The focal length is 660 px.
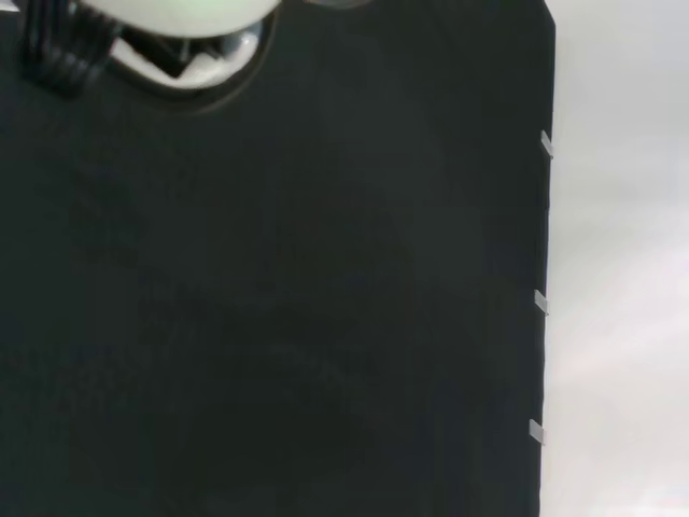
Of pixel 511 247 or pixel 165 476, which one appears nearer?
pixel 165 476

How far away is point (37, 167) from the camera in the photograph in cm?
30.4

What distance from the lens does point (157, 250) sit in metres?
0.354

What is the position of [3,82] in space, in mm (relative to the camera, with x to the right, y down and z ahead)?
(-153, -79, 296)

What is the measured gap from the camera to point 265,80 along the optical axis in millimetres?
445

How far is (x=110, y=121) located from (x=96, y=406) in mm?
143

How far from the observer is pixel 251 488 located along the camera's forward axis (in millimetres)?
391

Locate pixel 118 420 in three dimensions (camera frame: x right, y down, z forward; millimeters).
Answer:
(-111, 79, 323)

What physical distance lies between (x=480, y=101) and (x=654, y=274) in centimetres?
30.3

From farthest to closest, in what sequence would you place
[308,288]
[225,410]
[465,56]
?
[465,56]
[308,288]
[225,410]

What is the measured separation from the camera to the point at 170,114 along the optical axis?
37.3 centimetres

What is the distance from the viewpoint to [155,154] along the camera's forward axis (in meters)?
0.361

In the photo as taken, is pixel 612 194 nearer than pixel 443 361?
No

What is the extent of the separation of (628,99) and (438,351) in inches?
21.25

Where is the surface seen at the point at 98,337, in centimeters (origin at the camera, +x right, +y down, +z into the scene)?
(-12.0, 3.8, 31.9)

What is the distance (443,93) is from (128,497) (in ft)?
1.634

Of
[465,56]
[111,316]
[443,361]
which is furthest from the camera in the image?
[465,56]

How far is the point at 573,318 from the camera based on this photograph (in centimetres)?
83.7

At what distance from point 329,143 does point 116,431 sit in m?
0.265

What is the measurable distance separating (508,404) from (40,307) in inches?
21.35

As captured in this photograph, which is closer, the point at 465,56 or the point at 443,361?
the point at 443,361

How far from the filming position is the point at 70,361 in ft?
1.005

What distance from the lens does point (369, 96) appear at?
0.556m
